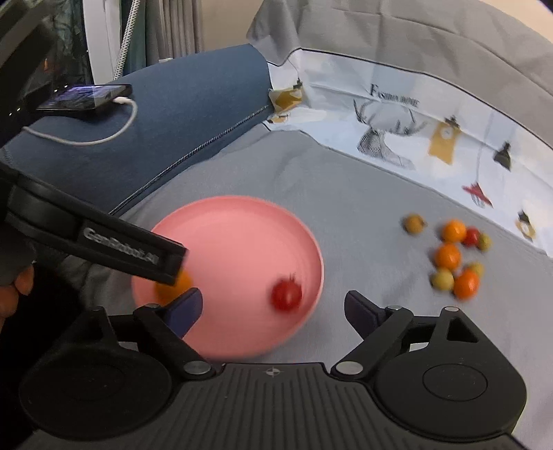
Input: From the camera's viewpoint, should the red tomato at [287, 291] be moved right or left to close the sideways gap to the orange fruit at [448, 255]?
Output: right
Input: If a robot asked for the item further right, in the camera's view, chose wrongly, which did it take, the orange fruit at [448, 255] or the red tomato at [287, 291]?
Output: the red tomato
